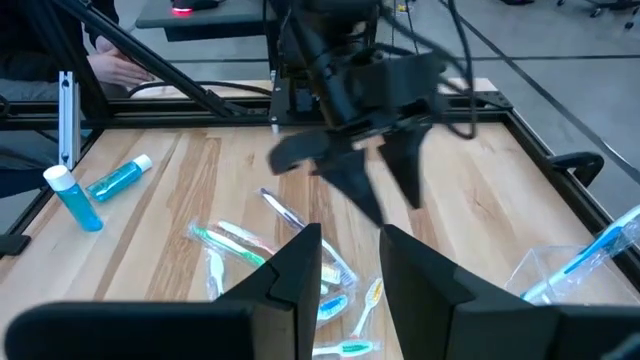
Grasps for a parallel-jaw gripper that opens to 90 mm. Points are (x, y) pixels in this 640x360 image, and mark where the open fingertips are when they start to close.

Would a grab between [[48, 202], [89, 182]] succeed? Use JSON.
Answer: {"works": true}

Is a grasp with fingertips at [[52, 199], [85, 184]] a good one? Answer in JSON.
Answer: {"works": true}

